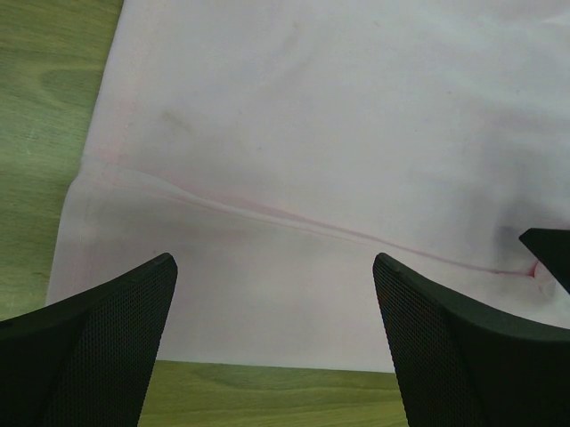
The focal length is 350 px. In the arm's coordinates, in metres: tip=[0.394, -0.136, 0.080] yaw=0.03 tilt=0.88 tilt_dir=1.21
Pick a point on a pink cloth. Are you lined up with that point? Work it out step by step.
Pink cloth: at (278, 142)
Where the gripper would land if lowered vertically: (232, 241)
Gap right in the image ≈ 0.029 m
Gap up in the image ≈ 0.059 m
Image right, in the arm's axes = (cos(yaw), sin(yaw)) = (cos(0.03), sin(0.03)) = (1.000, 0.030)
Image up, in the arm's axes = (-sin(yaw), cos(yaw)) = (-0.030, 1.000)
Move = gap right × image right + gap up × image up = 0.029 × (1.000, 0.030) + 0.059 × (-0.030, 1.000) = (0.027, 0.060) m
Goal = tip + move = (0.394, -0.136) + (0.027, 0.060) = (0.421, -0.076) m
Length of the move = √(0.027² + 0.060²) = 0.066 m
Lined up (within 0.02 m)? 0.066 ≥ 0.02, so no
